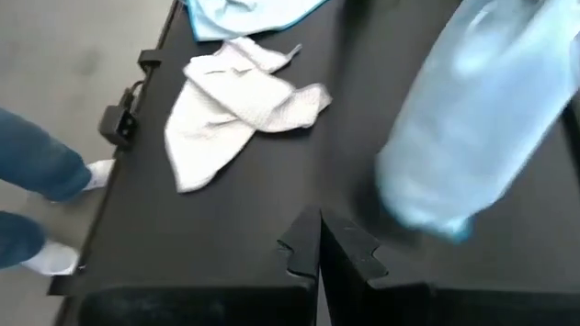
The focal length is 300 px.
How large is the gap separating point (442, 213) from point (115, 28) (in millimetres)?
1865

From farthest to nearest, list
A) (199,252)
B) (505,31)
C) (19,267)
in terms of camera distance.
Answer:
(19,267) > (199,252) > (505,31)

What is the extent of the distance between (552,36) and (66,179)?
1.313 metres

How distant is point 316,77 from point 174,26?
0.285 m

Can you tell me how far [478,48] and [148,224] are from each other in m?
0.426

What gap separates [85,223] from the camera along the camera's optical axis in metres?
1.151

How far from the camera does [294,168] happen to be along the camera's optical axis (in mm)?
453

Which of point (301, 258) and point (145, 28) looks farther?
point (145, 28)

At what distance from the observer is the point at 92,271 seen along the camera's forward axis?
382mm

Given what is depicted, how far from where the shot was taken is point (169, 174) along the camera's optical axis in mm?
440

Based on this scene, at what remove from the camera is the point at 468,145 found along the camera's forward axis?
269mm

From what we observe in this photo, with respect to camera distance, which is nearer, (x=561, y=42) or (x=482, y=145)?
(x=561, y=42)

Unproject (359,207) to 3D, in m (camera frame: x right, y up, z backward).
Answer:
(0.102, -0.066, -0.432)

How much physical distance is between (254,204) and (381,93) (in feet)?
0.961

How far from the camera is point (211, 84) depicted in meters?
0.477

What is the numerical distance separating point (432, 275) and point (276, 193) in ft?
0.795

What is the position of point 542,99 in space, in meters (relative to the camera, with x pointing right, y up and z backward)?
(0.190, 0.048, -0.220)

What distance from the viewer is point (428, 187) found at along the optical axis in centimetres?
31.8

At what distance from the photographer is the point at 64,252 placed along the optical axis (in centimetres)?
108.3

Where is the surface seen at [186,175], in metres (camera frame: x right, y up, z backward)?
(-0.147, -0.018, -0.423)

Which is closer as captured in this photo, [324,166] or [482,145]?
[482,145]

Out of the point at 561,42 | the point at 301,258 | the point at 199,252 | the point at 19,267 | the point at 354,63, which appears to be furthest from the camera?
the point at 19,267

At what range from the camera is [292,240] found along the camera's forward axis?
75mm
